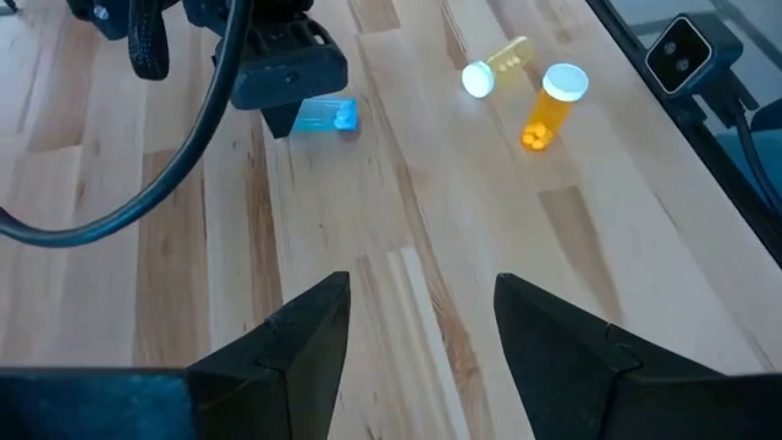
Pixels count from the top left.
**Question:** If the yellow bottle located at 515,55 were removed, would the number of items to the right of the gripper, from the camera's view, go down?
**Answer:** Yes

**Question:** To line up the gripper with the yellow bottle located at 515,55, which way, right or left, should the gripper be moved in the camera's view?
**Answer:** Right

